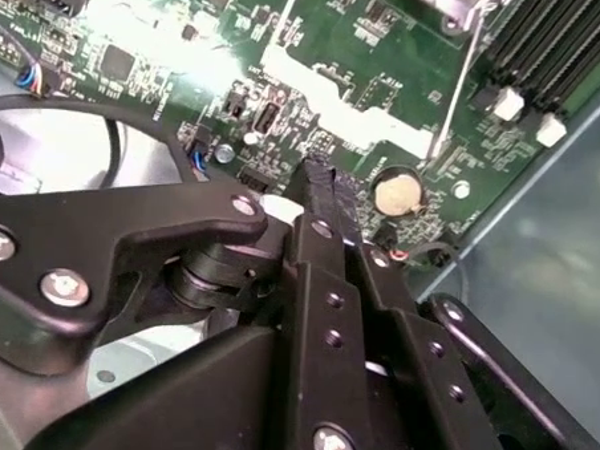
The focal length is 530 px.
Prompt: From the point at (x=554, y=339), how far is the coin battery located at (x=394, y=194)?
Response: Approximately 0.082 meters

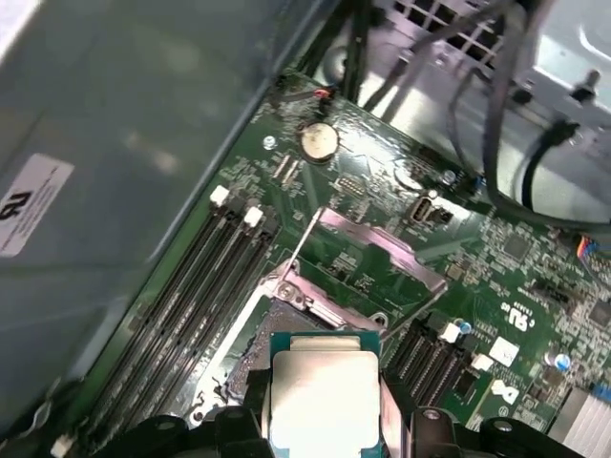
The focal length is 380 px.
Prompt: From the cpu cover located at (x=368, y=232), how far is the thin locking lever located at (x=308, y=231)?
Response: Approximately 0.032 meters

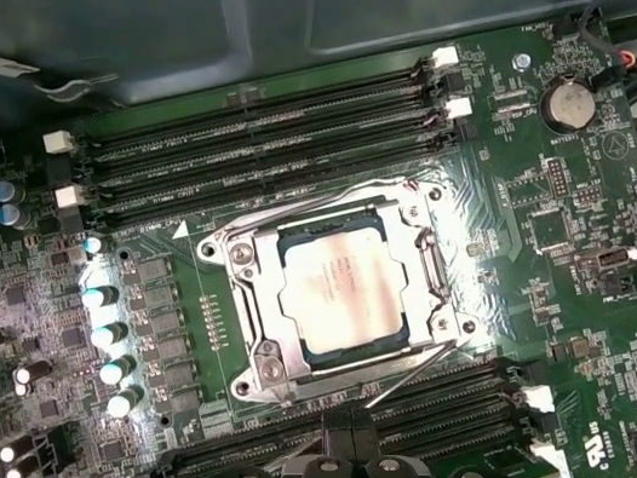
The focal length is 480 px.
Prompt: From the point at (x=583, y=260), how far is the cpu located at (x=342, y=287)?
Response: Approximately 0.104 meters

